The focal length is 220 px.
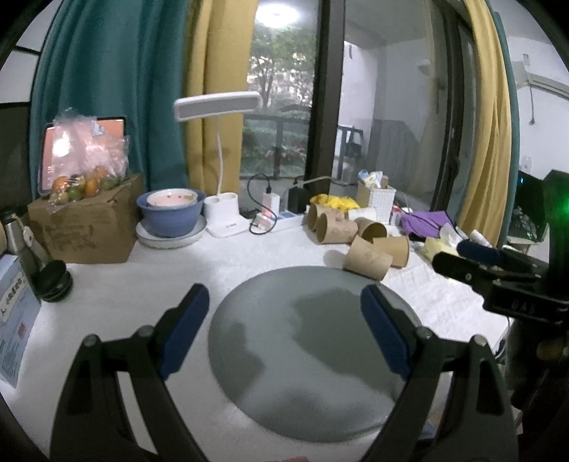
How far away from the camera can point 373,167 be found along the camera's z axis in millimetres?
811

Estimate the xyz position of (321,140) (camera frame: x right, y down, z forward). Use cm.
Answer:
(12.1, -28.1, 63.3)

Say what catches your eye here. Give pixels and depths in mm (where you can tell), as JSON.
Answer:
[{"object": "plain cup", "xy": [392, 248], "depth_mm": 406}, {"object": "round grey mat", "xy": [312, 352], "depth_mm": 239}, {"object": "power strip", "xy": [281, 216], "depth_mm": 575}, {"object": "white desk lamp", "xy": [223, 213], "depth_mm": 522}, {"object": "black lid", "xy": [53, 280]}]

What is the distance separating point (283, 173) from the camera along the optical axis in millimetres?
716

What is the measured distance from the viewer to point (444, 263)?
13.9 cm

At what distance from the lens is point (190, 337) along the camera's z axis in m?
0.085

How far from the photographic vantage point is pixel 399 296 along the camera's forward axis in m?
0.337

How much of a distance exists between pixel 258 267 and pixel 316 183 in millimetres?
401

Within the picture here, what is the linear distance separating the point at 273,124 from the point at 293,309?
1.817 feet

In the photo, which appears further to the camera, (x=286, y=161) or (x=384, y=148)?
(x=384, y=148)

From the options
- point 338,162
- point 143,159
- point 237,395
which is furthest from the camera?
point 338,162

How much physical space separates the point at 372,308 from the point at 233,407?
0.183m

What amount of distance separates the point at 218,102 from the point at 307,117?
0.425 m

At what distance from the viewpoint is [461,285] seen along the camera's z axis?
354 mm

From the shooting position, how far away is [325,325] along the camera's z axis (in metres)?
0.283

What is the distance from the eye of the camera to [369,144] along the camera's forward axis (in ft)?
2.477

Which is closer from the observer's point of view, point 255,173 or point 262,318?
point 262,318

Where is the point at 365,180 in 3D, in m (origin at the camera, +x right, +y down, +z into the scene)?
(0.246, -0.151, 0.609)
